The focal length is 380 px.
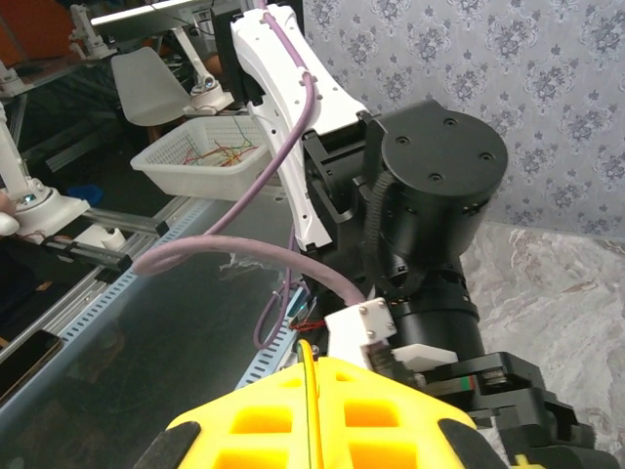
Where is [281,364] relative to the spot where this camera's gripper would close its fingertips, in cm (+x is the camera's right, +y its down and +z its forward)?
(-4.7, 14.9, 44.7)

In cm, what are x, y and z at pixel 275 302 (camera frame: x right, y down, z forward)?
(-6.3, 11.2, 63.6)

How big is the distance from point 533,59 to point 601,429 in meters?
0.479

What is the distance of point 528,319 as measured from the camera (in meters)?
0.518

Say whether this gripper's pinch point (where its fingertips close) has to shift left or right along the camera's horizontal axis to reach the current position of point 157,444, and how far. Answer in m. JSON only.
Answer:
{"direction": "left", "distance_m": 0.025}

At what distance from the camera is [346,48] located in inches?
25.60

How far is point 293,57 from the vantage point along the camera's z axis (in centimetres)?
32.9

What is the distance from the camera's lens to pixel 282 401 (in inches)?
2.80

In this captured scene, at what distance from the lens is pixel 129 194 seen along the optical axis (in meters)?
2.774

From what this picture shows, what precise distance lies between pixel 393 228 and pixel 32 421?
635 mm

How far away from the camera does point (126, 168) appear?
314.2 cm

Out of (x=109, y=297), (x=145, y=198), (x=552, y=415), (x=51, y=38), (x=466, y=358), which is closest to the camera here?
(x=552, y=415)

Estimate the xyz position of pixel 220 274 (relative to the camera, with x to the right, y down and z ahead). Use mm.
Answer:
(-175, 73, 715)

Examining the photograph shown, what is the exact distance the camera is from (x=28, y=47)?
10.085 ft

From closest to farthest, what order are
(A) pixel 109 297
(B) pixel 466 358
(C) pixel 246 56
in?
(B) pixel 466 358
(C) pixel 246 56
(A) pixel 109 297

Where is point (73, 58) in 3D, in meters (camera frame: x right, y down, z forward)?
(-1.889, -1.391, 2.969)

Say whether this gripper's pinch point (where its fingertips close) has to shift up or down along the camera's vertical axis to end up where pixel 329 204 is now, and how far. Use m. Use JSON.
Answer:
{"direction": "up", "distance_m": 0.056}

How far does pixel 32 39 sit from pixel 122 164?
1161 mm

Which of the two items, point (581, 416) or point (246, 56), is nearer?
point (246, 56)

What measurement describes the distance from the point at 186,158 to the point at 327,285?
0.956m

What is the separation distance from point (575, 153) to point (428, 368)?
57.6 cm

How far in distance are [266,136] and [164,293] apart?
39.9 cm

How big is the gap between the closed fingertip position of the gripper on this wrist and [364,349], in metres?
0.051

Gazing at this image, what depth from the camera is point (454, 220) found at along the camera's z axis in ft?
0.557

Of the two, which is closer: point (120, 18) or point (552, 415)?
point (552, 415)

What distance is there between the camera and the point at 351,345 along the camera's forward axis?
0.142 metres

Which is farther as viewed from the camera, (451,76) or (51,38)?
(51,38)
